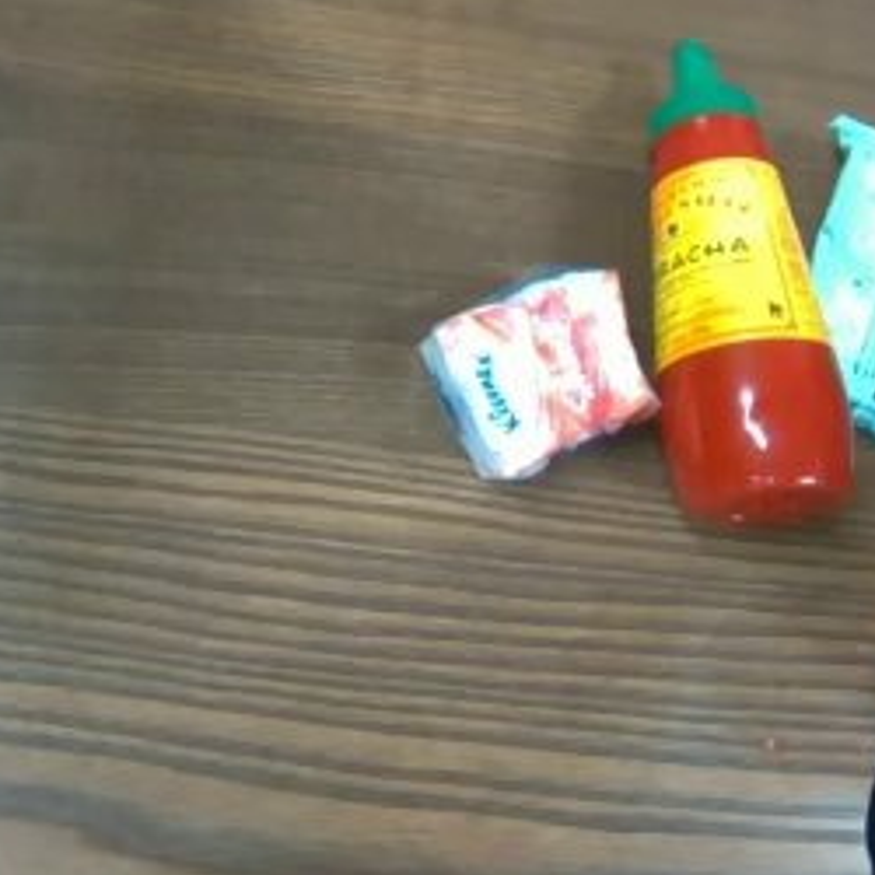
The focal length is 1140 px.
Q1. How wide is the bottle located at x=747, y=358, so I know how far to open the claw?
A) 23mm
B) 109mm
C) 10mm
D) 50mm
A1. D

